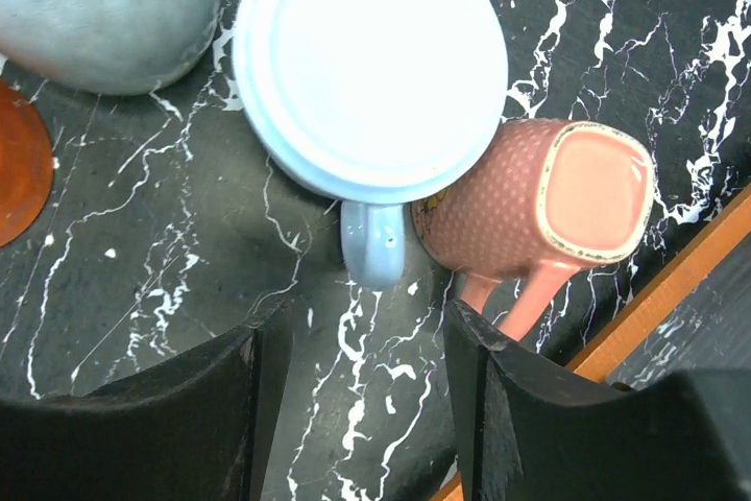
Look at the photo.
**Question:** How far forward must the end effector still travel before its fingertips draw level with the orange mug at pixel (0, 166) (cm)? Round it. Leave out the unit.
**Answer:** 5

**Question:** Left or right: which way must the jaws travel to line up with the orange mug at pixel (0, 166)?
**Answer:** left

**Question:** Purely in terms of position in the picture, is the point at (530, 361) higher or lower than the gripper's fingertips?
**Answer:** lower

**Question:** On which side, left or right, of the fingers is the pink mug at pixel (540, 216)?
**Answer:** right

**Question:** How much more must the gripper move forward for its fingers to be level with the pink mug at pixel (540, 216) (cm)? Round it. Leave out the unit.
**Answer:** 3

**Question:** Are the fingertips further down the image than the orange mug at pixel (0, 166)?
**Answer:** yes

